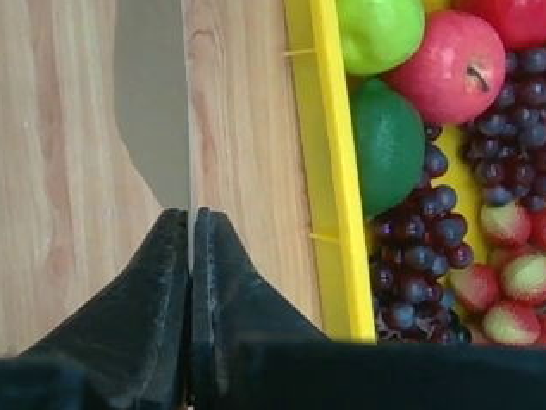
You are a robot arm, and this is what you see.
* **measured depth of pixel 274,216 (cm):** 51
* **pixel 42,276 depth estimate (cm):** 43
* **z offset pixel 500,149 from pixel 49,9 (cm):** 16
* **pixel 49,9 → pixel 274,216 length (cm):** 20
